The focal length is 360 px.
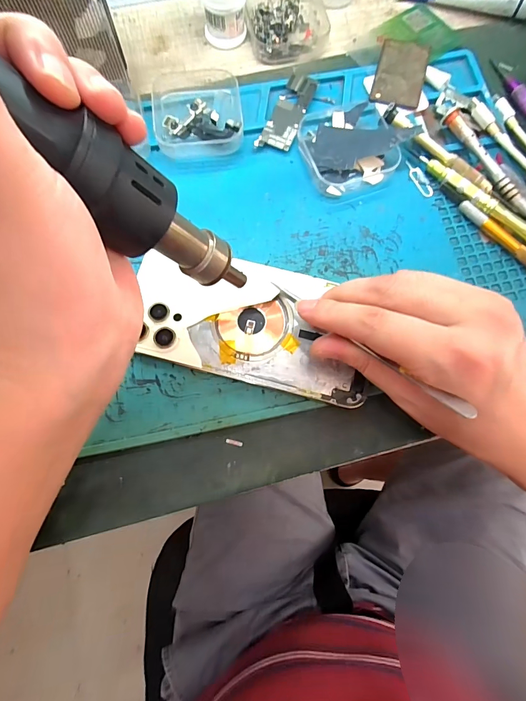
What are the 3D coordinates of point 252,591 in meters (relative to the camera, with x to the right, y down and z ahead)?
(-0.012, 0.259, 0.382)

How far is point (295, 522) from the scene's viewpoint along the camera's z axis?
424 millimetres

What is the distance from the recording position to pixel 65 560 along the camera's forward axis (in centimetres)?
86.9

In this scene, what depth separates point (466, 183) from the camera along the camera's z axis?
249 mm

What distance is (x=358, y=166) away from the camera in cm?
25.7

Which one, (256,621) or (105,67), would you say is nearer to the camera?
(105,67)

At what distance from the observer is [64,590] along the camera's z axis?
868 millimetres

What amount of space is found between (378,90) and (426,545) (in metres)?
0.485

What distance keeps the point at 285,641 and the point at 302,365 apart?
0.280 m

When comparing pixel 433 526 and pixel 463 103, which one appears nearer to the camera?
pixel 463 103

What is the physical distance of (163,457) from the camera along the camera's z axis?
21.8 cm

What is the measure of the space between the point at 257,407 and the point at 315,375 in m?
0.041

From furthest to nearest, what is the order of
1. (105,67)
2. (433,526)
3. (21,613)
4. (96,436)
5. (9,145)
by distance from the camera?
(21,613), (433,526), (105,67), (96,436), (9,145)

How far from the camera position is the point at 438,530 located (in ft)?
1.473

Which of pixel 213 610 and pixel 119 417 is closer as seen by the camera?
pixel 119 417

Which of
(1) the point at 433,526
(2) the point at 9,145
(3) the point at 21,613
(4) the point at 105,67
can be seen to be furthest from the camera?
(3) the point at 21,613

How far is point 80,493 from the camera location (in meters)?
0.214

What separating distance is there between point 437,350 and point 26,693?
47.84 inches

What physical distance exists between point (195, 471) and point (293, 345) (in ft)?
0.322

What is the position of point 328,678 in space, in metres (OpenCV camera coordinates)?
(0.051, 0.258, 0.280)

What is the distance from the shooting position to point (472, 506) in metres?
0.456

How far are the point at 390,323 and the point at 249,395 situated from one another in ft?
0.322

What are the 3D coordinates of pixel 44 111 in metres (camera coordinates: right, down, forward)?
(-0.070, -0.076, 0.113)
